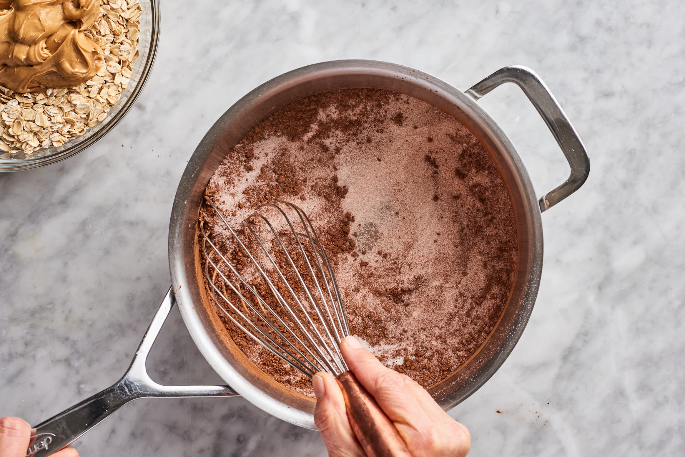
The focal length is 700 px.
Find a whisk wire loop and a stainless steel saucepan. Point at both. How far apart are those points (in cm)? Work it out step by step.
Whisk wire loop: at (296, 314), depth ≈ 45.2 cm
Stainless steel saucepan: at (192, 276), depth ≈ 41.2 cm
Difference in the image plane ≈ 6.2 cm
Depth difference = 45.2 − 41.2 = 4.0 cm
Distance = √(difference in the image plane² + depth difference²) = √(6.2² + 4.0²) = 7.4 cm
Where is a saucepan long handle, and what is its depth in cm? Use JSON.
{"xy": [113, 397], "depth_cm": 39.5}
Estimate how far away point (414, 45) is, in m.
0.483
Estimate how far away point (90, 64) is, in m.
0.431
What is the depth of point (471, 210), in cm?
45.3
